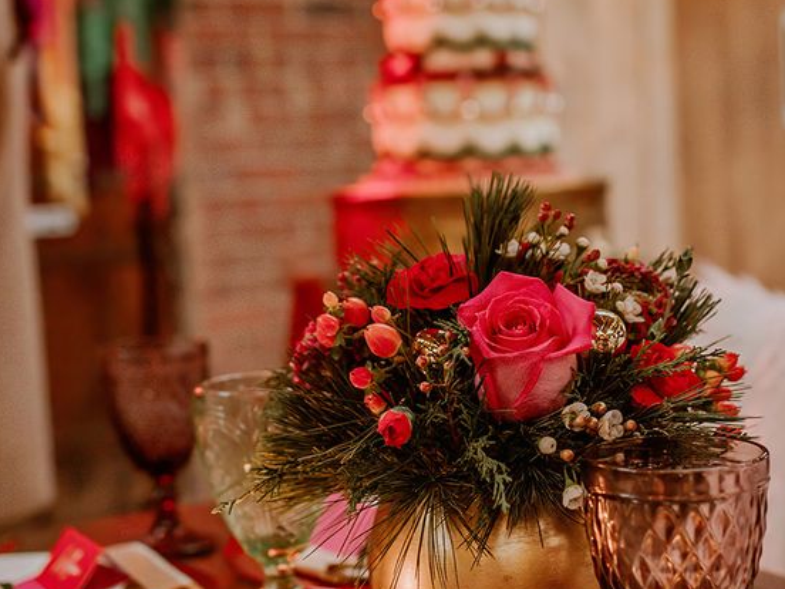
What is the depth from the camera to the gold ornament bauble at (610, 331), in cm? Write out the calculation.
Edges: (610, 311), (610, 353)
True size parallel to the image plane ≈ 2.5 cm
Size in pixels = 353 - 311 = 42 px
Focal length ≈ 1400 px
Distance from the camera = focal length * true size / size in pixels = 1400 * 2.5 / 42 = 83.3 cm
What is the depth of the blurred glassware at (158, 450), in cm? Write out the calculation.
Edges: (157, 339), (161, 553)
True size parallel to the image plane ≈ 20.2 cm
Size in pixels = sqrt((161 - 157)^2 + (553 - 339)^2) = 214 px
Distance from the camera = focal length * true size / size in pixels = 1400 * 20.2 / 214 = 132.1 cm
